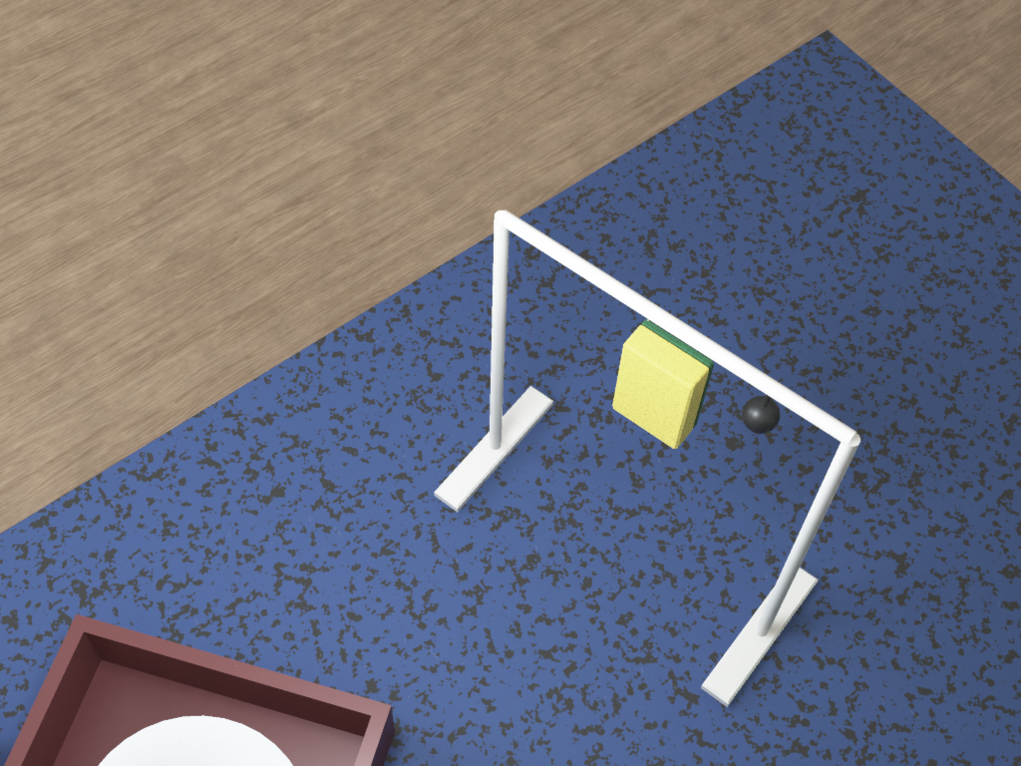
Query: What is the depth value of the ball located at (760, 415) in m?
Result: 1.09m.
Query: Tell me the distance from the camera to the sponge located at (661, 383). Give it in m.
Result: 1.11m.
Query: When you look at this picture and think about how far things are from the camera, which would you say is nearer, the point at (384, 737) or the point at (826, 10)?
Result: The point at (384, 737).
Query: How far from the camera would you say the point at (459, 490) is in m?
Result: 1.44m.
